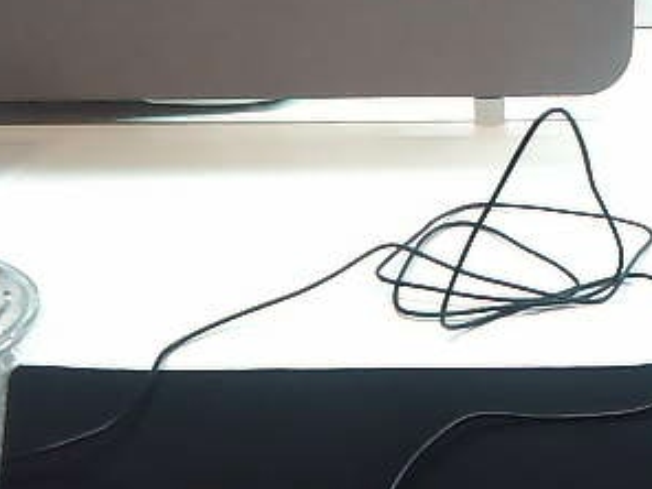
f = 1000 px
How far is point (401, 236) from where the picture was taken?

The camera is 56.0 cm from point (401, 236).

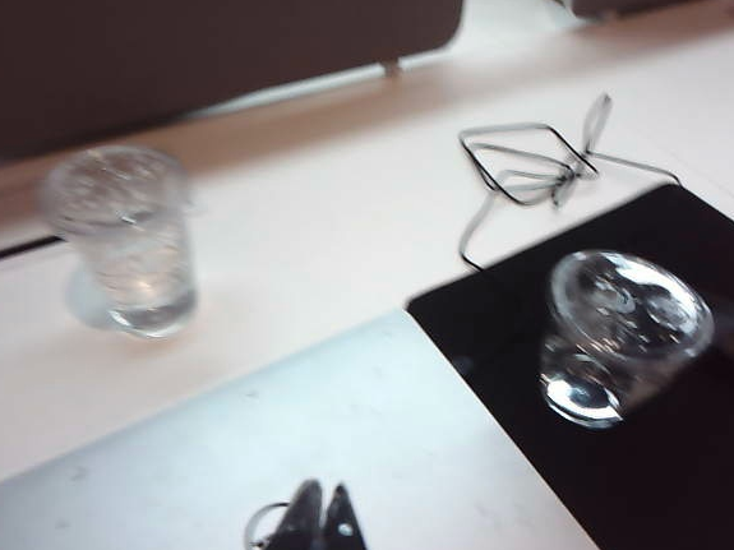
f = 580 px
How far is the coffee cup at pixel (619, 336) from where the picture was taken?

The camera is 34.9 cm from the coffee cup at pixel (619, 336).

